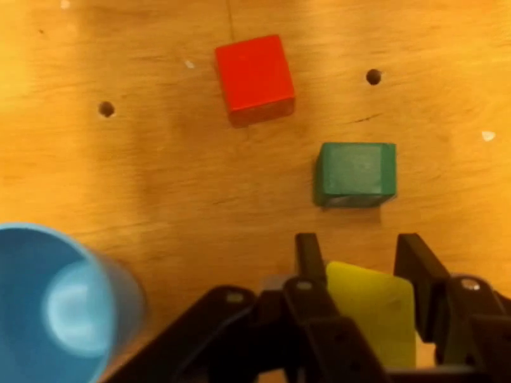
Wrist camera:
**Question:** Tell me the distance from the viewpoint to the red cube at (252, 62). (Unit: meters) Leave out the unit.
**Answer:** 0.250

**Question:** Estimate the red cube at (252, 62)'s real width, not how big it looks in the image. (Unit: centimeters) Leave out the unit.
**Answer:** 3.8

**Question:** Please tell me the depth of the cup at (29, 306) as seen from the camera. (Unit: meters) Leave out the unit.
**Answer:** 0.247

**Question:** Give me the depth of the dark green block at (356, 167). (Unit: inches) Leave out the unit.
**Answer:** 9.2

